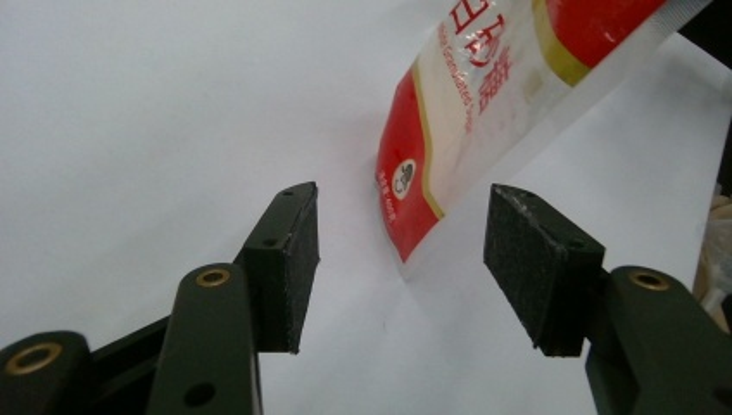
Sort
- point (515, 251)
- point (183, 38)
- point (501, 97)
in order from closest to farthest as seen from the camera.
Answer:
point (515, 251) < point (501, 97) < point (183, 38)

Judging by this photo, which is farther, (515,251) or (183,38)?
(183,38)

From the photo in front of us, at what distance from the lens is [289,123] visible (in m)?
0.245

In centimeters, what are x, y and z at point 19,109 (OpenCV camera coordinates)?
(-18.5, -5.2, 19.9)

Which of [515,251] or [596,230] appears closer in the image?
[515,251]

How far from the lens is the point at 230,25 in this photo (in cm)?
27.7

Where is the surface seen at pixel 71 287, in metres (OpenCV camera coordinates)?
(-0.131, 0.036, 0.165)

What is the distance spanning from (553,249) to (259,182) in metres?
0.176

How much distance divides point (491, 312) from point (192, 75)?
23.9cm

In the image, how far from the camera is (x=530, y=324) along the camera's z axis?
0.082 metres

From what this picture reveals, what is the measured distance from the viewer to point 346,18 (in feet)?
1.052

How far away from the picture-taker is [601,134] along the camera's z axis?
34.3 centimetres

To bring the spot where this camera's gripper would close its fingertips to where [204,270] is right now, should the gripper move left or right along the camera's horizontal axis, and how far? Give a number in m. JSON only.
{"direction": "left", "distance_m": 0.041}

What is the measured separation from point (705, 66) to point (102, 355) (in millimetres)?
658

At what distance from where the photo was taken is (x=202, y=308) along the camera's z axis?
0.206 ft

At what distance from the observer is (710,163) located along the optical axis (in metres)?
0.371

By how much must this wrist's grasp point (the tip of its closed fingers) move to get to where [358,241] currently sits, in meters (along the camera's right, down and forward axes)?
(-0.014, 0.017, 0.106)

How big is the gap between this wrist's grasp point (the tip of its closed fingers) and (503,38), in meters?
0.094

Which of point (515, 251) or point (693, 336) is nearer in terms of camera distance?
point (693, 336)

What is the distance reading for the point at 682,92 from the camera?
426 mm

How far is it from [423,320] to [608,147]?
0.839 feet

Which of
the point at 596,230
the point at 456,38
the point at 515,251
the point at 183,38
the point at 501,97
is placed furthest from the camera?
the point at 596,230

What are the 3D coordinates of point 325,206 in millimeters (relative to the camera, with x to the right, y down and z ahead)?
(-24, -1, 222)

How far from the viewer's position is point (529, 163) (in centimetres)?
29.5

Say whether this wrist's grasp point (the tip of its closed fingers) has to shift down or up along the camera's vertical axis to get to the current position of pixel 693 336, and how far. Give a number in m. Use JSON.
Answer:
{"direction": "down", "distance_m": 0.017}

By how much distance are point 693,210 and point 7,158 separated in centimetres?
48.8

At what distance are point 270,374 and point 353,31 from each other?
268 millimetres
